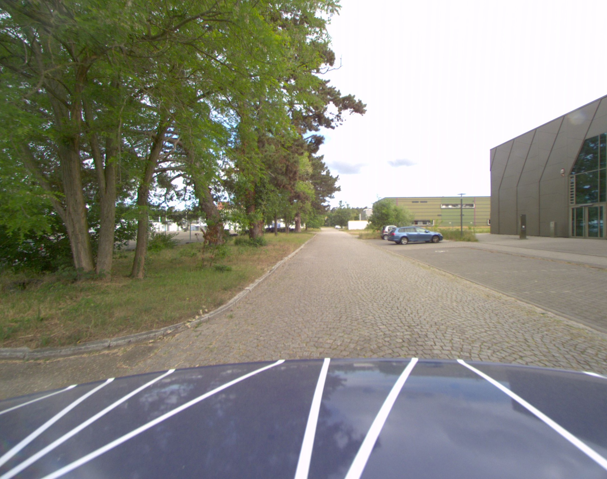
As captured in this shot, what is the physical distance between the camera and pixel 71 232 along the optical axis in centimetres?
623

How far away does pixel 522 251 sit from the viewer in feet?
43.6

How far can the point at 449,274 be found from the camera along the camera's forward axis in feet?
29.2

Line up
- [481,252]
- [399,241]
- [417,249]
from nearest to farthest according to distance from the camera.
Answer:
1. [481,252]
2. [417,249]
3. [399,241]

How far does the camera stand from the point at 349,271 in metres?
9.49

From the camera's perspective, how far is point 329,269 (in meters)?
10.1

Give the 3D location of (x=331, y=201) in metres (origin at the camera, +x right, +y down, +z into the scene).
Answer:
(5.18, -6.68, 45.31)

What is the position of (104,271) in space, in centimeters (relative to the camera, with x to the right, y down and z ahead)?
(-456, 73, 653)

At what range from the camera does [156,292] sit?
6.33m

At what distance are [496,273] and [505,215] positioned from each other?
23148 millimetres

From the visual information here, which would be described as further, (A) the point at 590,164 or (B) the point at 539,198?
(A) the point at 590,164

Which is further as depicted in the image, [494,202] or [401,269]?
[494,202]

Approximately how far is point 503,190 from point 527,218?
8.69m

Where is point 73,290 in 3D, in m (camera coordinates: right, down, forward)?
(-5.00, 1.11, 6.30)

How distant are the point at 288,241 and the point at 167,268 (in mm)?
11192

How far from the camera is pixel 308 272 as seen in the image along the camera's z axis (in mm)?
9552

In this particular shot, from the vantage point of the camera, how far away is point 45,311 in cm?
506

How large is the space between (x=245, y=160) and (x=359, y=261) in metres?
8.15

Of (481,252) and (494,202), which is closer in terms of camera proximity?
(481,252)

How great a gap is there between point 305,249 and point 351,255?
5381 mm

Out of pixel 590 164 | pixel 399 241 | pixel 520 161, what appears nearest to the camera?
pixel 399 241

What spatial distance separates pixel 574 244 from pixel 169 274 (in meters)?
22.2

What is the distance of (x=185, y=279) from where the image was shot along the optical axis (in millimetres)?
7649
